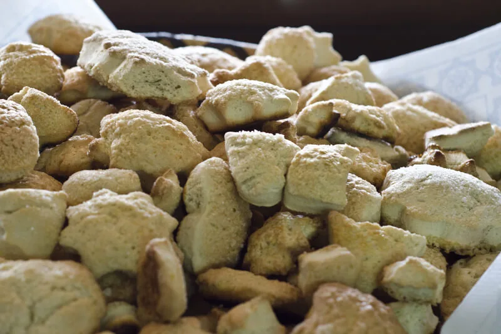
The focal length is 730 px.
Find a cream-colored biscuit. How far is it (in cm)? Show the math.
Position in the image: (141, 67)
Opposite edges: (82, 49), (208, 89)
Apparent size = sqrt((208 - 82)^2 + (89 - 49)^2) = 132 px
Real size ≈ 6.2 cm
Depth = focal length * real size / apparent size = 730 * 6.2 / 132 = 34.3 cm
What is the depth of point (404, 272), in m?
0.28
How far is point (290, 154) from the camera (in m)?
0.31
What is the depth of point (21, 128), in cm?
30.6
